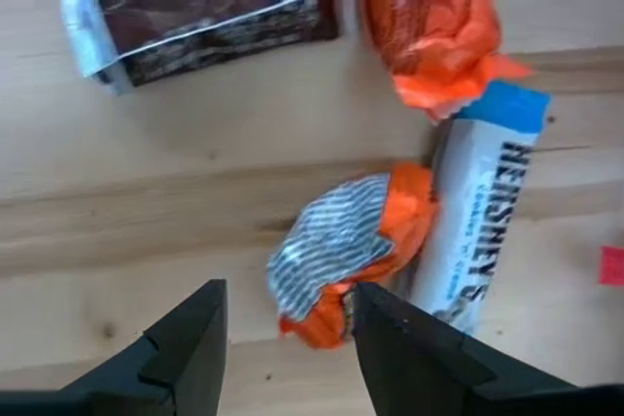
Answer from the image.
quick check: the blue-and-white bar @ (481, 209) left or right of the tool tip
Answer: right
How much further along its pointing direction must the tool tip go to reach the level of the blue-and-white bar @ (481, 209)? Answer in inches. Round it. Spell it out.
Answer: one inch
